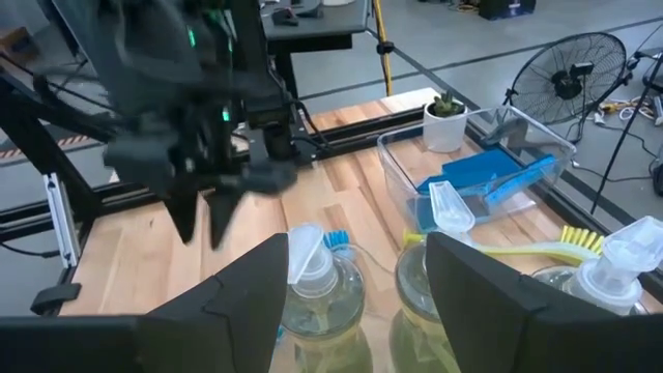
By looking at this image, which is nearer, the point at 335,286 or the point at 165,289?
the point at 335,286

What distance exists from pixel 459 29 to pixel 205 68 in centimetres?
418.8

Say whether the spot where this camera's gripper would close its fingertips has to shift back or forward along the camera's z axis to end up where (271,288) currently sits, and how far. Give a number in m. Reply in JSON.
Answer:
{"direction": "back", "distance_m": 0.027}

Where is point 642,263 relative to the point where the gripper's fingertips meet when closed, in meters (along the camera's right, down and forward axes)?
(0.130, 0.015, 0.040)

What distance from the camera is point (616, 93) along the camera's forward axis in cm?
230.5

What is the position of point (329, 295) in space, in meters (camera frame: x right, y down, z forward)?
(0.001, 0.063, 0.198)

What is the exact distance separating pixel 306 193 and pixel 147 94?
1.291 ft

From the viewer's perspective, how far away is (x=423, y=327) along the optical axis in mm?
205

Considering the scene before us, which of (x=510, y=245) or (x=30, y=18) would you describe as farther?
(x=30, y=18)

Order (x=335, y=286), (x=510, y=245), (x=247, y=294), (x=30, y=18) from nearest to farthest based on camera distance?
(x=247, y=294) → (x=335, y=286) → (x=510, y=245) → (x=30, y=18)

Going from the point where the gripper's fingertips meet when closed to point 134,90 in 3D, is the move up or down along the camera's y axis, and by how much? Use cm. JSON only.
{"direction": "up", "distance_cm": 8.1}

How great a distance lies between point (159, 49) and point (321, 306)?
0.612 ft

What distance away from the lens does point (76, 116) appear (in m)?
0.494

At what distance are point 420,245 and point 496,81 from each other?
2949 mm

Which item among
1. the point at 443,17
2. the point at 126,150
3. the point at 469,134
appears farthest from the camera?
the point at 443,17

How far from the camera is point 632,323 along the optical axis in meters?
0.042

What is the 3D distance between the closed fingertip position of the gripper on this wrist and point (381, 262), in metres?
0.373

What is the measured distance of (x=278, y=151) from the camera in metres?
0.634

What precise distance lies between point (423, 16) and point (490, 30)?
3.252 feet

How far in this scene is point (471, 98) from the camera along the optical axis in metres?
2.544

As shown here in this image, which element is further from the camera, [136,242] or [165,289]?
[136,242]

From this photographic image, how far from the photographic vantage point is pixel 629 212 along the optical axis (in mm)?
1540

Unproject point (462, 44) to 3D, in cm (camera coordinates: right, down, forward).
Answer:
(136.9, -148.3, 341.5)

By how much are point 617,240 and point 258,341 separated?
175 millimetres

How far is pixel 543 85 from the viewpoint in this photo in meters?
1.870

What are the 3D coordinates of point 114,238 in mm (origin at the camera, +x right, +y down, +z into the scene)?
(-363, 85, 564)

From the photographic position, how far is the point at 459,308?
0.277ft
